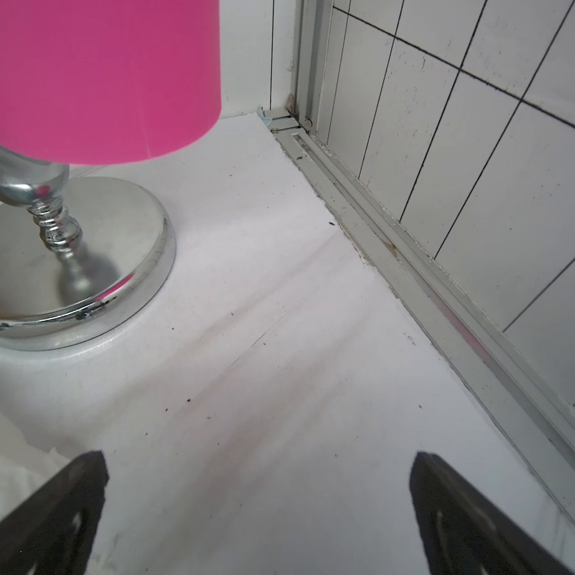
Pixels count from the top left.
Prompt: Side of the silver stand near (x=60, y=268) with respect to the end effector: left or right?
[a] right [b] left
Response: b

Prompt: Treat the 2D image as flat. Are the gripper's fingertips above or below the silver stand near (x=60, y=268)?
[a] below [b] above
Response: a

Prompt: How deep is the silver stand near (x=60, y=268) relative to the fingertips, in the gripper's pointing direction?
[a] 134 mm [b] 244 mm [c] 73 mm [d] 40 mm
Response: a

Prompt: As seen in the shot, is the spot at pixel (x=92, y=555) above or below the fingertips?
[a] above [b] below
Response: b

